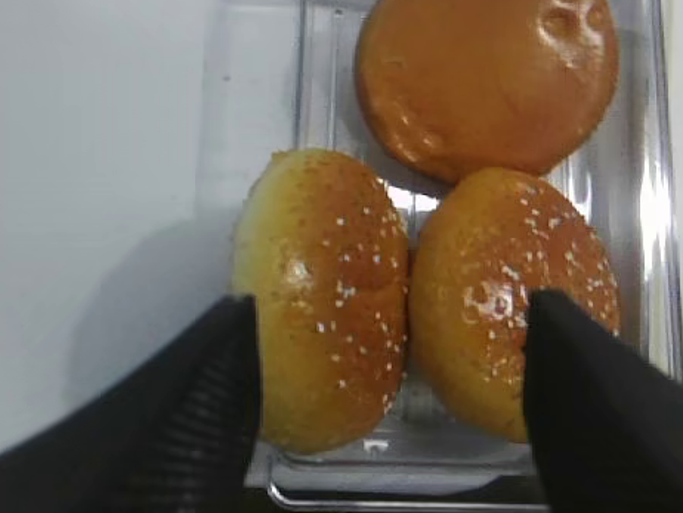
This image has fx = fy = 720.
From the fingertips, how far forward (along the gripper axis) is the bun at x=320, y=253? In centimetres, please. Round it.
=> around 7 centimetres
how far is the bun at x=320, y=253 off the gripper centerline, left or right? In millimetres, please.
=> left 18 millimetres
